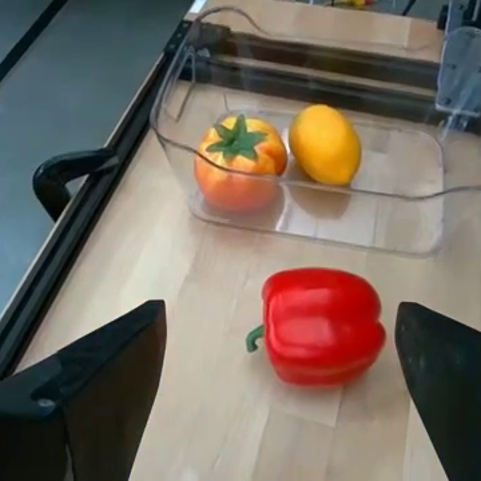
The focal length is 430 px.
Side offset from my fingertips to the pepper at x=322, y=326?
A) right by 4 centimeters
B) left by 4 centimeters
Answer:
A
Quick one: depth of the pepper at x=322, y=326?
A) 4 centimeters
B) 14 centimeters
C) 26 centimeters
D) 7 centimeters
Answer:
C
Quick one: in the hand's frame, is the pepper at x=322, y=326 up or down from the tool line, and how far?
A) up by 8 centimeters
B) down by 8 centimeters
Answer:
B
